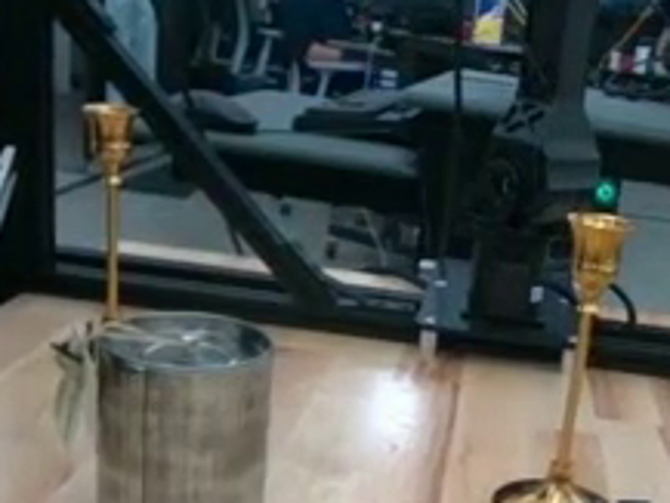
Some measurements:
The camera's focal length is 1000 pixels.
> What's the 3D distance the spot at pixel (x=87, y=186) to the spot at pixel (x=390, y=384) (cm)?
I get 31.7cm.
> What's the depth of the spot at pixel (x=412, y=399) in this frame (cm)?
65.1cm, roughly.
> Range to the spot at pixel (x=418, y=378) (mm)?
Close to 690mm.
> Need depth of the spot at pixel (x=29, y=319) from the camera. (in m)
0.756m from the camera.
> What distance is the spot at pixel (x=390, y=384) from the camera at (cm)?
That's 67.9cm.
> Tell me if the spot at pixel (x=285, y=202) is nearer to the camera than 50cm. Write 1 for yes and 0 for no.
0
